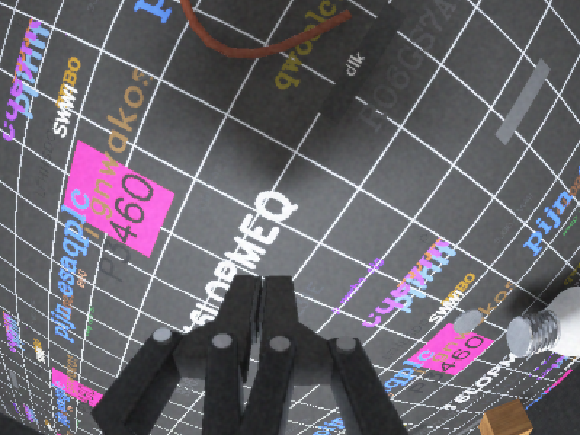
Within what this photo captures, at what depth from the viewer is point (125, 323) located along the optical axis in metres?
0.177

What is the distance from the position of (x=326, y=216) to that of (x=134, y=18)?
0.116 m

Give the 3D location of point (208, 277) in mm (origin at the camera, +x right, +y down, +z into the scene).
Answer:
(-40, 30, 158)

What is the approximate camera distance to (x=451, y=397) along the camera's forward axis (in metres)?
0.220

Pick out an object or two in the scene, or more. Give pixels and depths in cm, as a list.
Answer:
- bulb (561, 325): 14.0 cm
- block (505, 426): 21.8 cm
- coin (467, 320): 17.2 cm

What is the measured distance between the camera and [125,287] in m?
0.163

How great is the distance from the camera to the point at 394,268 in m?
0.155

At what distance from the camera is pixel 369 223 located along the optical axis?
0.468ft

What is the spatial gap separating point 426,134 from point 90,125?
0.473 feet

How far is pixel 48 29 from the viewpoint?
0.100 meters

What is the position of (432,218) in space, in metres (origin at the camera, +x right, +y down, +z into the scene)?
(0.066, 0.001, 0.142)

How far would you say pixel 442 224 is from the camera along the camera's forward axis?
5.64 inches

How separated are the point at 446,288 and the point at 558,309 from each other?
82 millimetres

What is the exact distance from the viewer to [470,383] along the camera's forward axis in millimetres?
211

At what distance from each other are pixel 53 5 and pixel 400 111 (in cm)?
15.8
